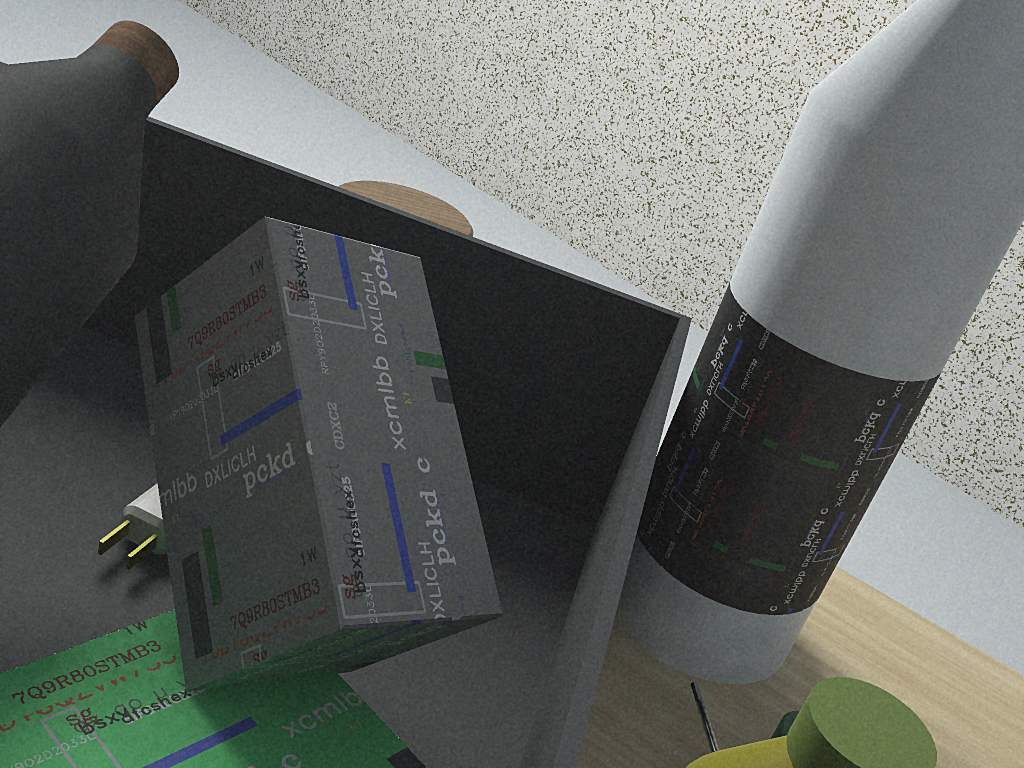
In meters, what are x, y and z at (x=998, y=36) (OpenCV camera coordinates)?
(0.159, -0.114, 0.372)

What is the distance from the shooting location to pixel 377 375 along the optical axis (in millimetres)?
347

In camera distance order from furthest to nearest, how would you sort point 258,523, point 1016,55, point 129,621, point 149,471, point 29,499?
point 149,471 → point 29,499 → point 129,621 → point 1016,55 → point 258,523

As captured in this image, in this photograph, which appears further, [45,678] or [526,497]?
[526,497]

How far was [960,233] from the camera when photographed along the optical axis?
0.383m

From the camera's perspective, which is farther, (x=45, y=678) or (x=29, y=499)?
(x=29, y=499)

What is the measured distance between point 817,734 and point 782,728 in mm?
200

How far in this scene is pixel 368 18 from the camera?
370.5 cm

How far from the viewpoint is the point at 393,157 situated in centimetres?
355.0

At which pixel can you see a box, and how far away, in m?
(308, 460), 0.314 m

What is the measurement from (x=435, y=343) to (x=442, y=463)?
0.143 feet

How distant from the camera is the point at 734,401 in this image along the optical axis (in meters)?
0.434

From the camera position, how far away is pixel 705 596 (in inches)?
18.26

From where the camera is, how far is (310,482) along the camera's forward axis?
312 mm

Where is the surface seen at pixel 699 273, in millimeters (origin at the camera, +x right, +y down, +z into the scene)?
(505, -297, 3060)

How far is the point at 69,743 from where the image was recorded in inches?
12.32

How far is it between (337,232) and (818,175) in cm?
22.2

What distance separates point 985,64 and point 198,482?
28.5 cm
